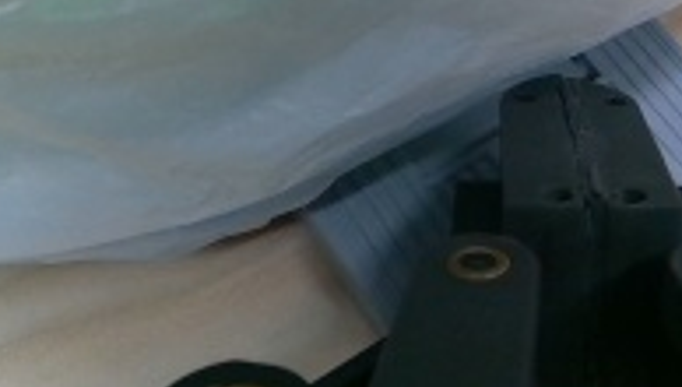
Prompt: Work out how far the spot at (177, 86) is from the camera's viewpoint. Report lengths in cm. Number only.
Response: 6.8

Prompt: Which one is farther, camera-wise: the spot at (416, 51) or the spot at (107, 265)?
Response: spot at (107, 265)

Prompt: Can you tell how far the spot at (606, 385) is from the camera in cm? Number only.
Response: 8.0

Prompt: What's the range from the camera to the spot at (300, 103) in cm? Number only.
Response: 7.5

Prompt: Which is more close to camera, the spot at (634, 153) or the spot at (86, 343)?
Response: spot at (634, 153)

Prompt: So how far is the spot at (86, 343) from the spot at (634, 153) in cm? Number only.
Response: 8.0

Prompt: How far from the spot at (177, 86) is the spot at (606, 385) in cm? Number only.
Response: 5.3

